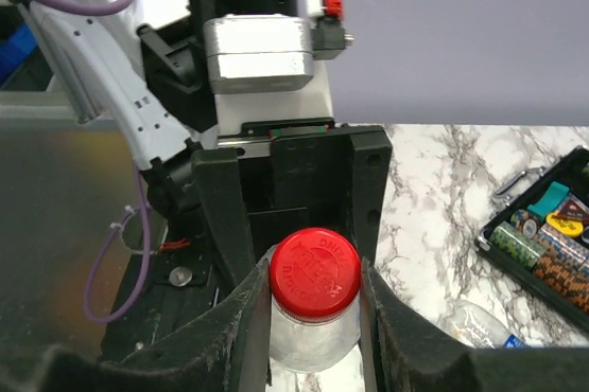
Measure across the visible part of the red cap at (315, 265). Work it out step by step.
True span ≈ 3.1 cm
Edges: (315, 228), (315, 321)
Span in the image = 321 - 228 = 93 px
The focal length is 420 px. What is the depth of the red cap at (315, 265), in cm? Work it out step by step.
Depth = focal length × true span / span in the image = 420 × 3.1 / 93 = 14.0 cm
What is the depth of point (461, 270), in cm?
57.5
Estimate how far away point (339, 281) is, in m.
0.137
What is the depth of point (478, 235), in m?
0.574
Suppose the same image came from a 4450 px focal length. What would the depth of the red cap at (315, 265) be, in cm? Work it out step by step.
Depth = focal length × true span / span in the image = 4450 × 3.1 / 93 = 148.3 cm
